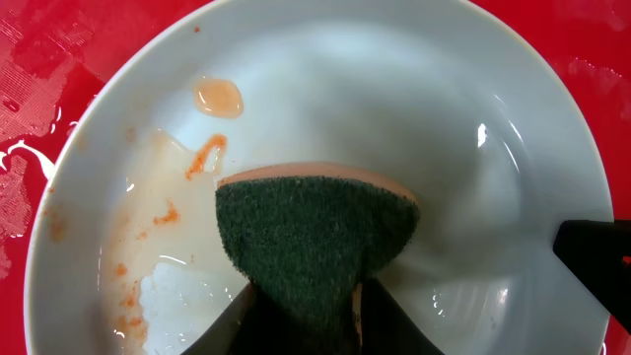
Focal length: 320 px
gripper translation to the dirty plate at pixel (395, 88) ... 3.0 cm to the right, 5.0 cm up, 4.9 cm forward.
the green scouring sponge z-depth ... 8.2 cm.
